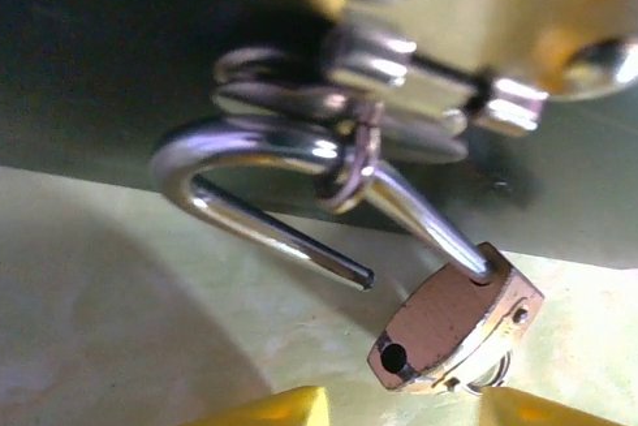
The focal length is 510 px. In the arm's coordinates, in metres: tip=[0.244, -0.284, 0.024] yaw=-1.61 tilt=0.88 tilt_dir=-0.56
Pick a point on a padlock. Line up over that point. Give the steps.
Padlock: at (453, 331)
Going straight down, the gripper lands at: (401, 379)
Error right in the image: about 0.006 m
Error up in the image: about 0.008 m
Image right, in the arm's axes = (cos(yaw), sin(yaw)) = (cos(-1.61), sin(-1.61)) = (-0.039, -0.999)
Image up, in the arm's axes = (-sin(yaw), cos(yaw)) = (0.999, -0.039)
Move = error right * image right + error up * image up = 0.006 * (-0.039, -0.999) + 0.008 * (0.999, -0.039) = (0.008, -0.006) m
New position = tip + move = (0.244, -0.284) + (0.008, -0.006) = (0.252, -0.290) m
Distance to move = sqrt(0.008^2 + (-0.006)^2) = 0.010 m
Lined up before the move (within 0.02 m)? 0.010 < 0.02, so yes
